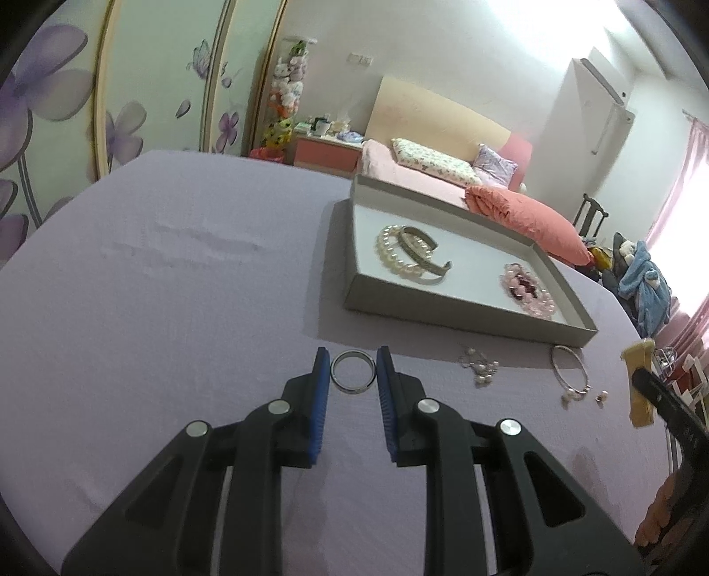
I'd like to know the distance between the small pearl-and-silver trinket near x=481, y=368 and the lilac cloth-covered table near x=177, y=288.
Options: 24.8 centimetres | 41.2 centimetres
24.8 centimetres
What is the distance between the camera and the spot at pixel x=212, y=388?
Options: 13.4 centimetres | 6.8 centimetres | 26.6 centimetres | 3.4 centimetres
13.4 centimetres
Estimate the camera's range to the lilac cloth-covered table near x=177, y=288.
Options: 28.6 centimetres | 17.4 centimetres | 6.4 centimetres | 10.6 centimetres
17.4 centimetres
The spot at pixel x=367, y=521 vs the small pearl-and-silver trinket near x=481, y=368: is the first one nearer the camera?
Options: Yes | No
Yes
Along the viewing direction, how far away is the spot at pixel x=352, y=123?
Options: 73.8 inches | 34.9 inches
73.8 inches
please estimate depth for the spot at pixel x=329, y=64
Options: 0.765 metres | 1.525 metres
1.525 metres
